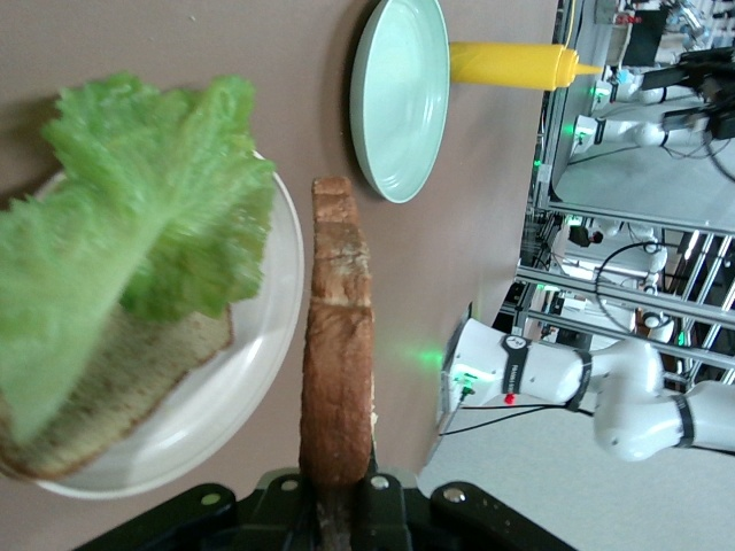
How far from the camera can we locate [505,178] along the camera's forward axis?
1.102 metres

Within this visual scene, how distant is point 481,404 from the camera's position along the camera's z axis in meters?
0.965

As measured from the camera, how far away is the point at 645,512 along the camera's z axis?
3.371ft

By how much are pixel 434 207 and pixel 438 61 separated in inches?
8.52

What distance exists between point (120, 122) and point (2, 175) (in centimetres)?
5.1

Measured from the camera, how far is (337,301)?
0.394 ft

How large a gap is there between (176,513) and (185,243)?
0.133 m

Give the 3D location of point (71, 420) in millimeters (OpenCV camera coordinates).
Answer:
(-123, 58, 182)

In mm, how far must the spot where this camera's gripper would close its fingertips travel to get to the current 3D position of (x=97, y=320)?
105

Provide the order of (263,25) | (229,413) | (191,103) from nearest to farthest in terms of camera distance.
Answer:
(191,103) → (263,25) → (229,413)

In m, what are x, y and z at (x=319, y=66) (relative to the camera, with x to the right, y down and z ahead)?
(-0.040, -0.166, 0.342)

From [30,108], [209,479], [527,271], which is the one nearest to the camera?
[30,108]

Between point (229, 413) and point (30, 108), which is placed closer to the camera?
point (30, 108)

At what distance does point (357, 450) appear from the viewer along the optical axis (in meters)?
0.112

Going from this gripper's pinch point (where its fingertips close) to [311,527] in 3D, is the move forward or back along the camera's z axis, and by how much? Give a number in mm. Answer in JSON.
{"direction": "back", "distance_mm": 45}

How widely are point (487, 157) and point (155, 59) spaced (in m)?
0.751

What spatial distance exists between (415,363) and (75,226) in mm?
625

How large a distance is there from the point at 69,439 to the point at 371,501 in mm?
145

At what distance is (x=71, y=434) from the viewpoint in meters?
0.182

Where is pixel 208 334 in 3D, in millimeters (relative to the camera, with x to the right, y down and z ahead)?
(-96, 32, 261)

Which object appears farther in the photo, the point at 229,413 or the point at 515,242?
the point at 515,242

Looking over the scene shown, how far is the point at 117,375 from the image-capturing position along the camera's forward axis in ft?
0.670

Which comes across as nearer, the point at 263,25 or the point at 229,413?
the point at 263,25

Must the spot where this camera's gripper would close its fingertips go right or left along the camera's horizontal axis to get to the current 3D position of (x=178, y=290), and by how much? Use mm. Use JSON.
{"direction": "left", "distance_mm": 83}

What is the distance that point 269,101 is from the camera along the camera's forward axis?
11.90 inches

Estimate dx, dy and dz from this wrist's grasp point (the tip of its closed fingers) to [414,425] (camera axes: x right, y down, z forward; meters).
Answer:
(0.090, 0.207, 0.661)

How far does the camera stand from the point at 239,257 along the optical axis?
0.766 feet
